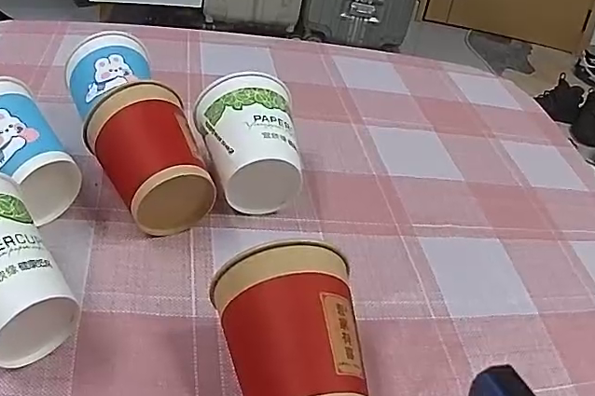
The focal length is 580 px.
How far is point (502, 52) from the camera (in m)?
2.19
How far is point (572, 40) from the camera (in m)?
2.40
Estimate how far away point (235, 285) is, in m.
0.27
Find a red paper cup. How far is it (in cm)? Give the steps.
Position in the image: (282, 297)
Edges: (231, 356), (357, 336)
Size in the image = sqrt((357 - 231)^2 + (356 - 336)^2) = 128 px
Physical size ≈ 5.8 cm
Distance = focal length * physical size / size in the image = 580 * 5.8 / 128 = 26.3 cm
